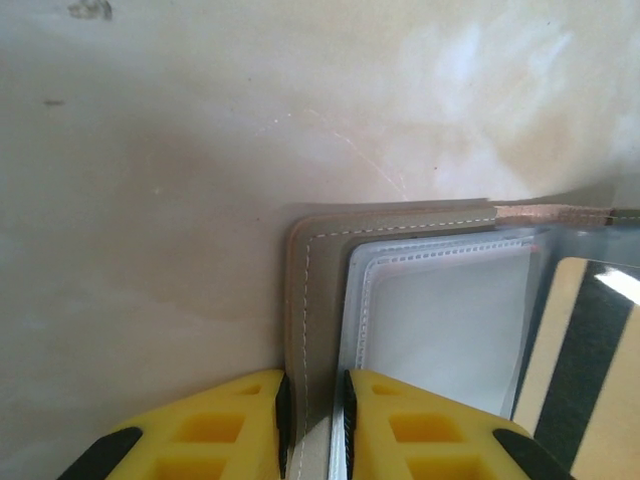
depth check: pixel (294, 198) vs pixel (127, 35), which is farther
Pixel (294, 198)
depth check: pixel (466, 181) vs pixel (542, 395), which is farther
Pixel (542, 395)
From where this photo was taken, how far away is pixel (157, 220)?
6.7 centimeters
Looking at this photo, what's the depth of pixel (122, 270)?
6.7 centimeters
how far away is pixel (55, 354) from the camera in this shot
6.7 centimeters
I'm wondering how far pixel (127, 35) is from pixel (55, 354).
5.3 centimeters
